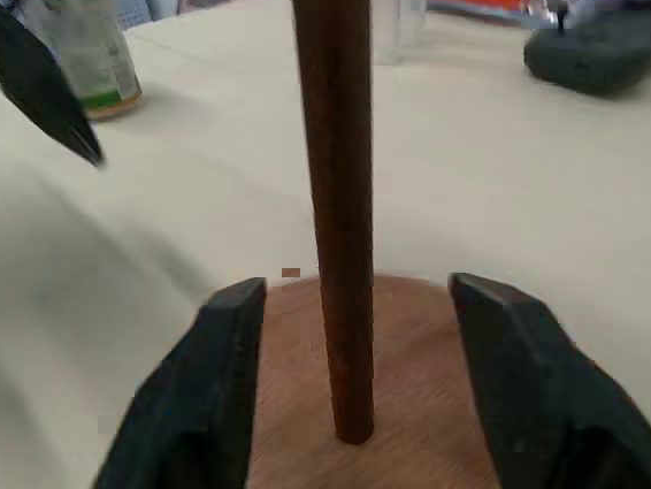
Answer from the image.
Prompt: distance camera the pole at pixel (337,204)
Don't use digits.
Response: Eighty-one millimetres.

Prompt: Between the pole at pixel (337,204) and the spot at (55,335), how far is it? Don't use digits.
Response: One hundred seventy-one millimetres.

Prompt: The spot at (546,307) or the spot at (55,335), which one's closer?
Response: The spot at (546,307).

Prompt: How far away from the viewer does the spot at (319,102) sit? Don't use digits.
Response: Seventy-two millimetres.

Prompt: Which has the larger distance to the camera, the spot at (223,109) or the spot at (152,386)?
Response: The spot at (223,109).

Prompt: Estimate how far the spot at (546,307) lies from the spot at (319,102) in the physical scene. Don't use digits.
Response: Fifty-one millimetres.

